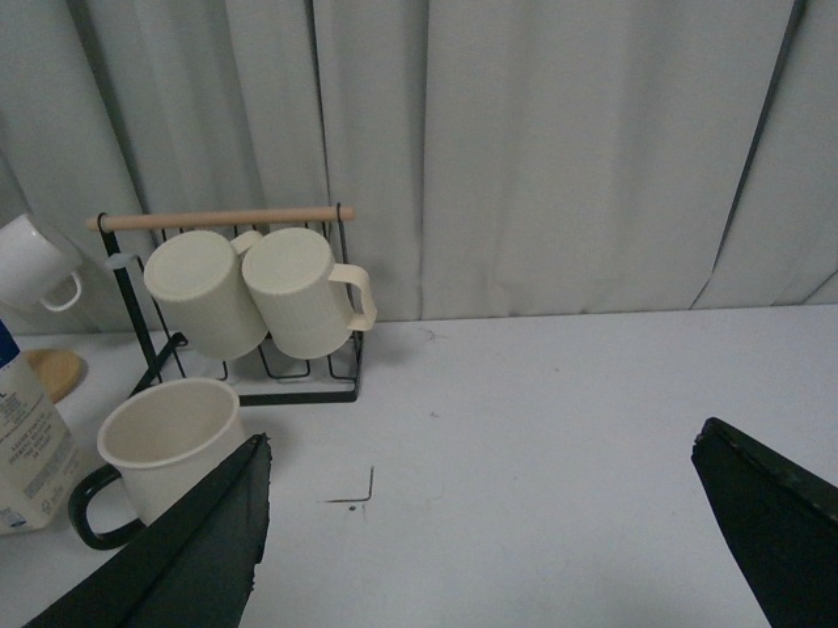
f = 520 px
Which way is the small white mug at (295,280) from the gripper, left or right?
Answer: To bring the tool in line with the small white mug at (295,280), nudge it left.
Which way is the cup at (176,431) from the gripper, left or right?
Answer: To bring the tool in line with the cup at (176,431), nudge it left.
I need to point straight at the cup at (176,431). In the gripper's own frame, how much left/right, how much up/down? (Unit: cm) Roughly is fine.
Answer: To line the gripper up with the cup at (176,431) in its own frame, it should move 20 centimeters to the left and 22 centimeters down.
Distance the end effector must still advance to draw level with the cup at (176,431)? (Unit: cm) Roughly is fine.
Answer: Along the gripper's pointing direction, the cup at (176,431) lies ahead of the fingertips by 24 centimeters.
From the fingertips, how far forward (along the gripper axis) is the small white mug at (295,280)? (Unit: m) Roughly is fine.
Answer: The remaining forward travel before the fingers are even with the small white mug at (295,280) is 0.30 meters.
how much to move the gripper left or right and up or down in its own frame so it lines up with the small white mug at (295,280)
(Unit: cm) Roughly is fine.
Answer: The in-plane displacement from the gripper axis to the small white mug at (295,280) amounts to 11 centimeters to the left and 11 centimeters down.
